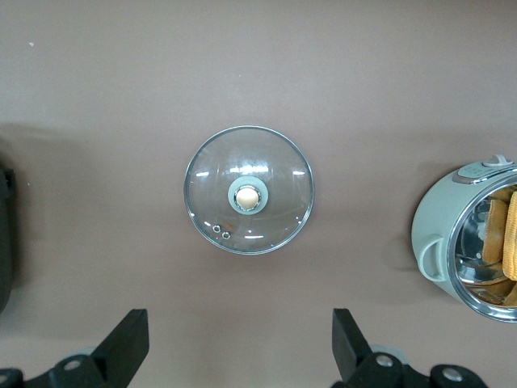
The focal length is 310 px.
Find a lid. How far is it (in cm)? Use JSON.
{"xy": [248, 189], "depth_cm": 52.6}
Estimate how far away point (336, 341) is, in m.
0.142
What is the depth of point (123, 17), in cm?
53.0
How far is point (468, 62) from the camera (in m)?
0.543
